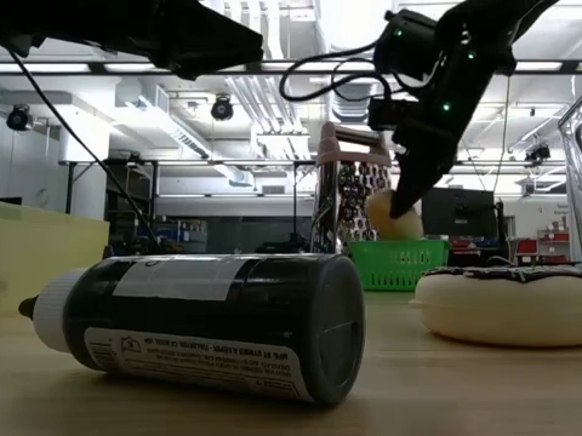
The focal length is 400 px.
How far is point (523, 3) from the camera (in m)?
0.41
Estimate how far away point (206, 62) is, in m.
0.40
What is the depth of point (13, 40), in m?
0.33
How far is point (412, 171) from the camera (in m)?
0.45
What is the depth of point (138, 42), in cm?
30.4
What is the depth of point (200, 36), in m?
0.33
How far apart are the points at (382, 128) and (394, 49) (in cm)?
9.3
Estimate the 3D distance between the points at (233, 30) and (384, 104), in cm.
17.1
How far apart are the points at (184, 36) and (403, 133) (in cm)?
20.7
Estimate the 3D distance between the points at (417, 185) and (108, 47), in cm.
33.3
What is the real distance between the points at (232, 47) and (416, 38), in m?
0.21
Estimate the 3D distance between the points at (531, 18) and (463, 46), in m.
0.09
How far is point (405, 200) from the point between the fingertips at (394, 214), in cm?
2.5
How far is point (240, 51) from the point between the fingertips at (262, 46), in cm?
3.4
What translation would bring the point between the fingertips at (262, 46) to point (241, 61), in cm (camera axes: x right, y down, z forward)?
-2.5, 0.5, 2.2
